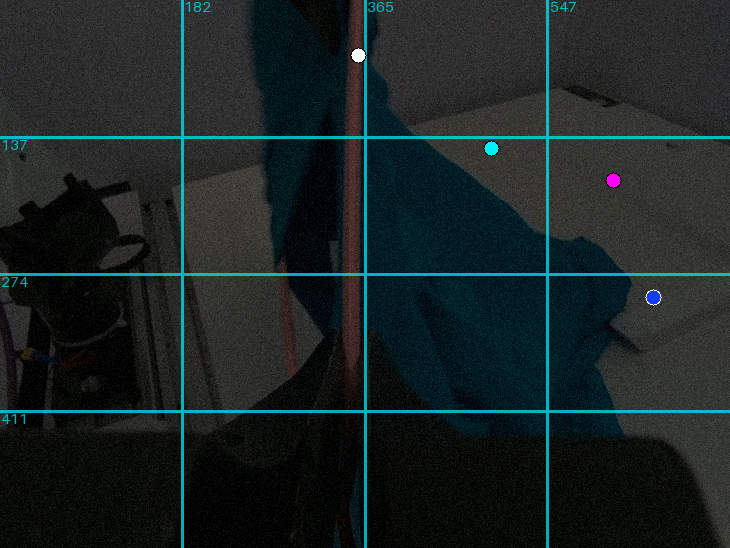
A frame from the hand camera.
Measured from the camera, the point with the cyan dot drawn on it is 30 in away.
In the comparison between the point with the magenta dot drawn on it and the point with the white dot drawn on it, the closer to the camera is the point with the white dot drawn on it.
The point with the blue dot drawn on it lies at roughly 19 in from the camera.
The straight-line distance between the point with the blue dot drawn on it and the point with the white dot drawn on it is 17 in.
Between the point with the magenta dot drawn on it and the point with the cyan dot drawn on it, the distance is 7 in.
